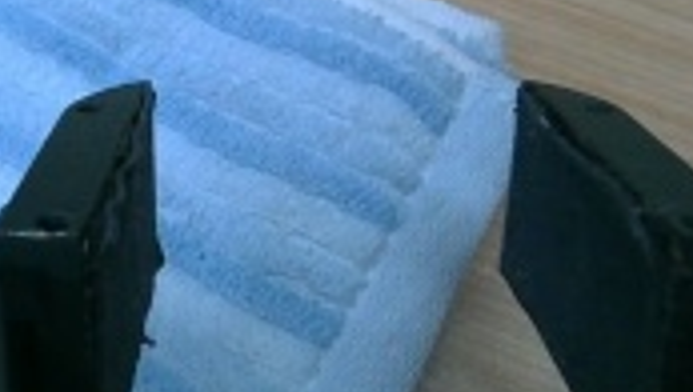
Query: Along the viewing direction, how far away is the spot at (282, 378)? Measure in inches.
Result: The spot at (282, 378) sits about 4in away.
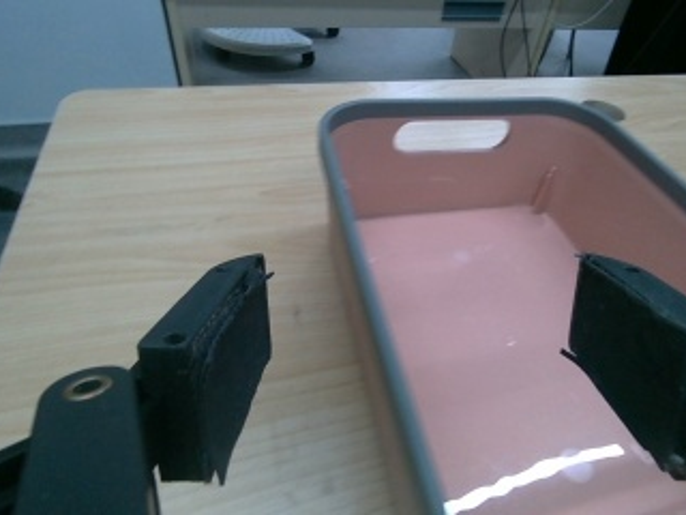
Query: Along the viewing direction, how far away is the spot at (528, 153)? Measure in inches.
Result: The spot at (528, 153) sits about 13in away.
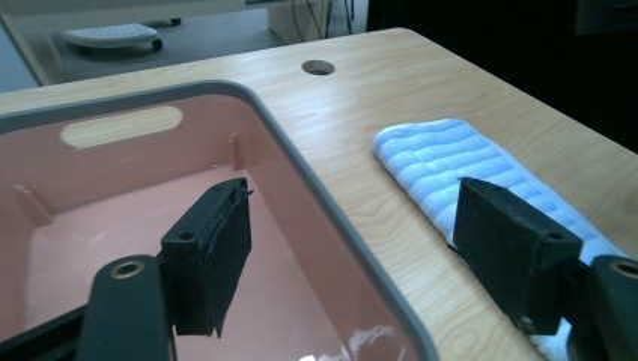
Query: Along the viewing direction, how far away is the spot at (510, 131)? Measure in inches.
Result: The spot at (510, 131) sits about 16in away.
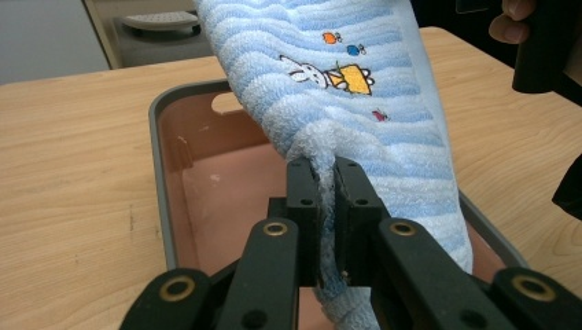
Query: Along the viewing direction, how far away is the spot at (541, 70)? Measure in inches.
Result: The spot at (541, 70) sits about 8in away.
